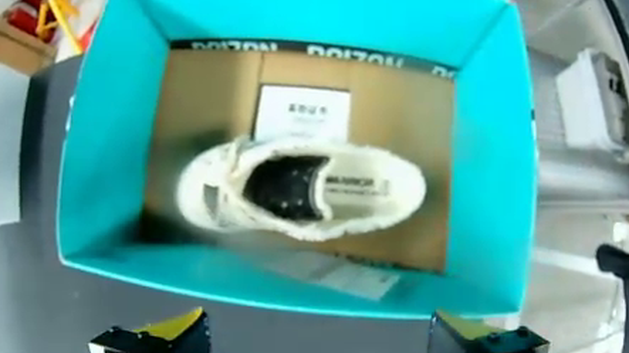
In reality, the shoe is 0.086 metres wide.
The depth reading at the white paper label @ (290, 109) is 0.340 metres.
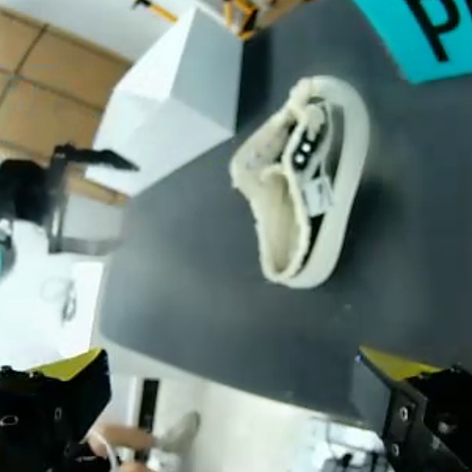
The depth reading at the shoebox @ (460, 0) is 0.186 metres.
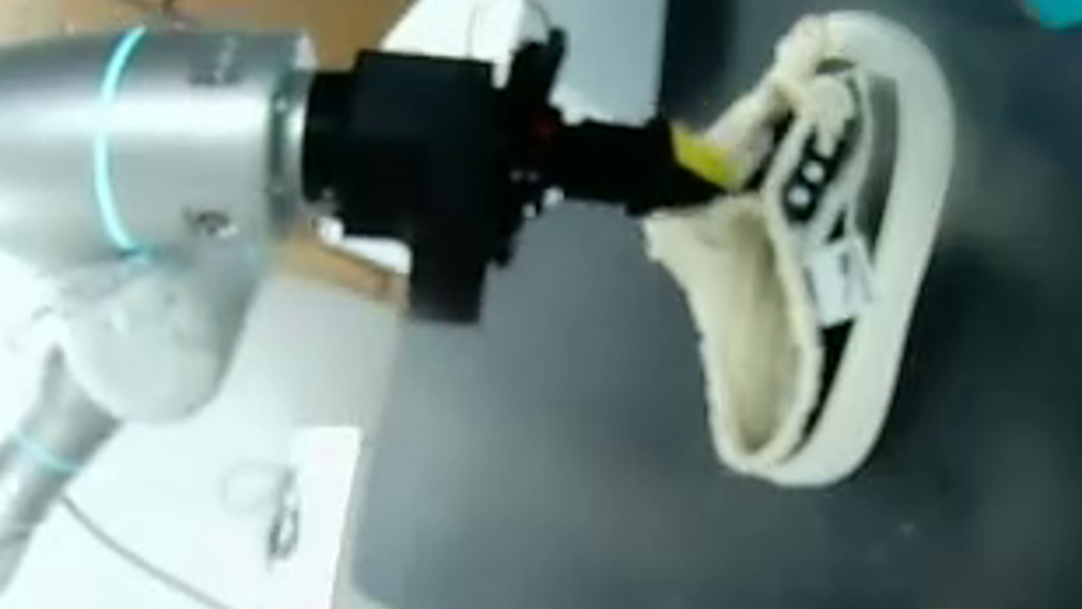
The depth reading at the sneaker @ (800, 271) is 0.312 metres.
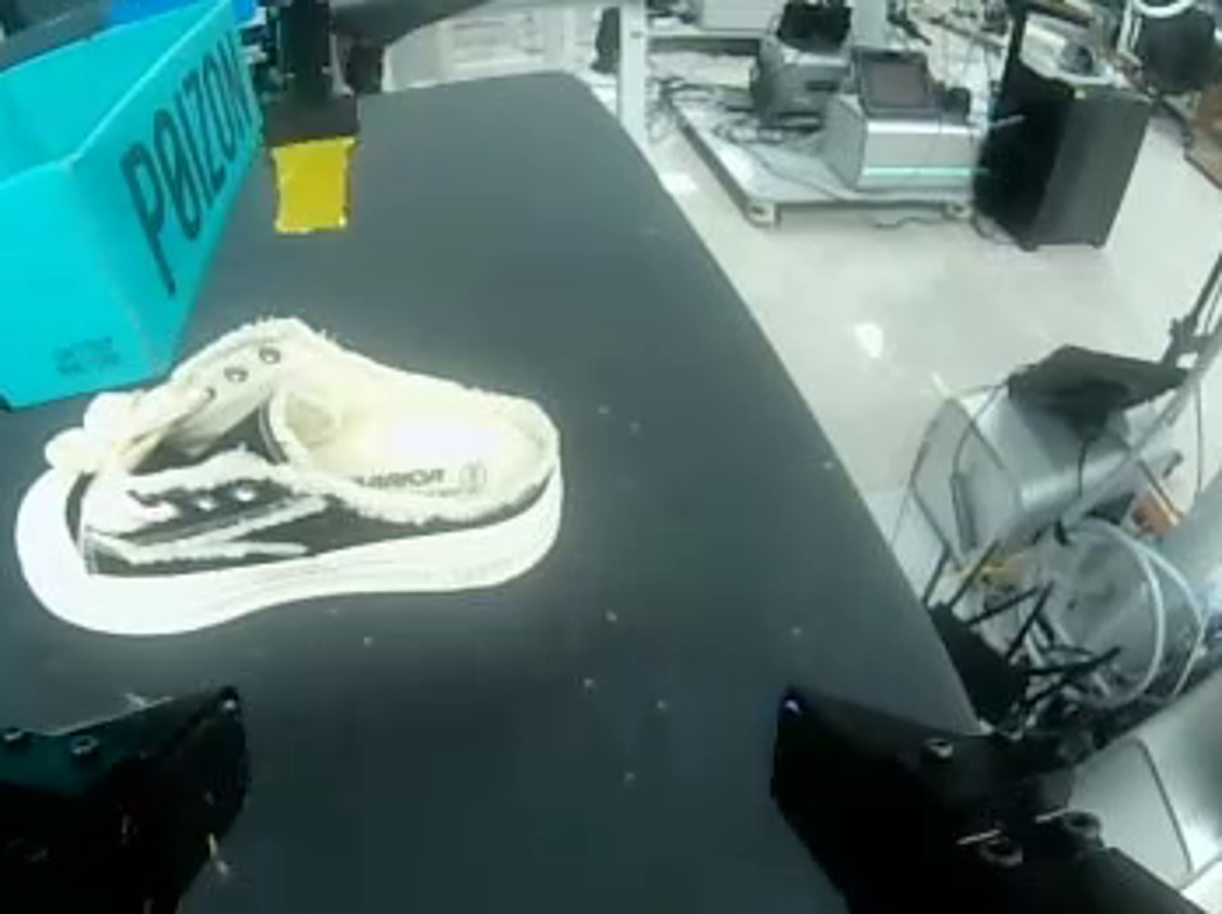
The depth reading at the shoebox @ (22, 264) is 0.345 metres.
